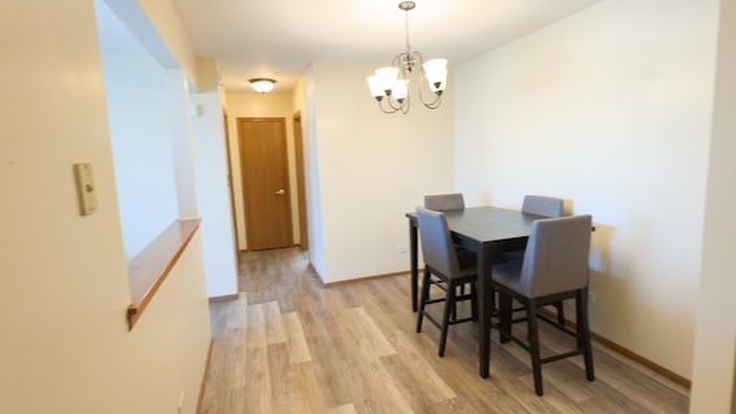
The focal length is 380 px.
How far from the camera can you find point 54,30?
0.80 metres

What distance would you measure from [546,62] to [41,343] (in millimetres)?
3430

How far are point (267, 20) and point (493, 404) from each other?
9.56 ft

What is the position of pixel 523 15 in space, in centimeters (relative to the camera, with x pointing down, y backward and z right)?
(-141, -276, 115)

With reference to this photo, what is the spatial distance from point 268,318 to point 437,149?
102 inches

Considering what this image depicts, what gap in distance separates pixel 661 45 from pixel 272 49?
2.91 metres

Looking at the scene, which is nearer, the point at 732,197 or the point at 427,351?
the point at 732,197

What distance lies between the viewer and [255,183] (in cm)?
582

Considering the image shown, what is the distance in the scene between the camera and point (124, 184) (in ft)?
10.5

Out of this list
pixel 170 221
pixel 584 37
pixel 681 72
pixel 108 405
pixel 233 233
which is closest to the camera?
pixel 108 405

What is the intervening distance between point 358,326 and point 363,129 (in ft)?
6.74

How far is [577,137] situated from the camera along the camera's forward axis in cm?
283

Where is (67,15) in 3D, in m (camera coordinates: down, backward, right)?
(-0.44, -0.87, -0.69)

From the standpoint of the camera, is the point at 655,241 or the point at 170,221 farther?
the point at 170,221

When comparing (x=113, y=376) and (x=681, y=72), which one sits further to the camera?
(x=681, y=72)

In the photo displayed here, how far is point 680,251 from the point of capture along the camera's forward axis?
7.29ft

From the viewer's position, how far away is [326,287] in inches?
166

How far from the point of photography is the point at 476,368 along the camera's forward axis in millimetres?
2538

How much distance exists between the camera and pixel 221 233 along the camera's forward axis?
395 centimetres

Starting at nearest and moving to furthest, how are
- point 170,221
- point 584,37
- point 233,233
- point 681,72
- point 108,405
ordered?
point 108,405 < point 681,72 < point 584,37 < point 170,221 < point 233,233

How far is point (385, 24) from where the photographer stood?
2.84m

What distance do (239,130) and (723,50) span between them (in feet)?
17.9

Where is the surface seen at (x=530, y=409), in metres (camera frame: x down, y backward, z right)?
(1.13, -2.12, 0.91)
